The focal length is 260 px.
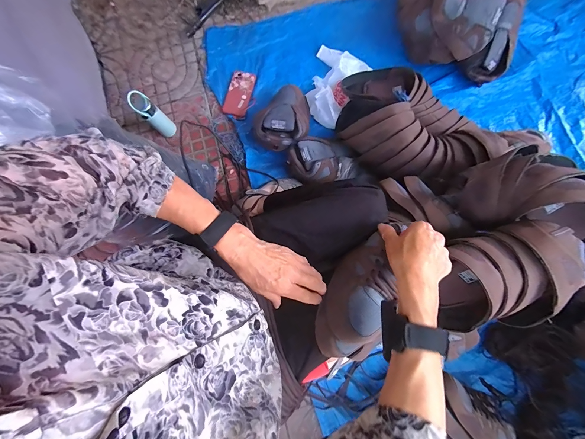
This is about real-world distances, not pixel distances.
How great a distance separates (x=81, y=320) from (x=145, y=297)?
0.045m

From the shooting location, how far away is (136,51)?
93.7 centimetres

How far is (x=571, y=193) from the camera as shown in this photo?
1.327ft

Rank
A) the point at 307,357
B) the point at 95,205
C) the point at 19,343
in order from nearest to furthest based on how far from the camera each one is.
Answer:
the point at 19,343
the point at 95,205
the point at 307,357

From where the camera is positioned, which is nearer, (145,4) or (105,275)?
(105,275)

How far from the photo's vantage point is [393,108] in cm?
63.6

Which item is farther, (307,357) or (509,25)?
(509,25)

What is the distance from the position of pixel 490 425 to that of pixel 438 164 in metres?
0.601

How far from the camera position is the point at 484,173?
485mm

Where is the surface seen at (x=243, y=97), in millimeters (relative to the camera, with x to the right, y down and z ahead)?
(-165, -410, 862)

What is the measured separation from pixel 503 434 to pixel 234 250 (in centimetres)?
73.5

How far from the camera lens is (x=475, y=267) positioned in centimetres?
38.3

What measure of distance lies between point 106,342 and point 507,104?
4.063 ft

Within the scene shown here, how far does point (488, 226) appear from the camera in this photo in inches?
18.48

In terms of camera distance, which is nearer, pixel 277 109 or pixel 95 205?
pixel 95 205

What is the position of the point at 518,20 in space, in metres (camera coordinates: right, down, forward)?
(0.706, -0.621, 0.800)

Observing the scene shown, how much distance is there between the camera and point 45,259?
168mm

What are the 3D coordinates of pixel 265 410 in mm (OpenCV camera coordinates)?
(-27, 189, 254)

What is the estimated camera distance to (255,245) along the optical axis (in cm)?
33.9

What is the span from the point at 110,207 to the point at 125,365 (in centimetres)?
16.7

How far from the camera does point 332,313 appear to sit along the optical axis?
14.61 inches

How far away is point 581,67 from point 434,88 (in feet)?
1.814

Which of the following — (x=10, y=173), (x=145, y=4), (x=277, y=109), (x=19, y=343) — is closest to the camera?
(x=19, y=343)
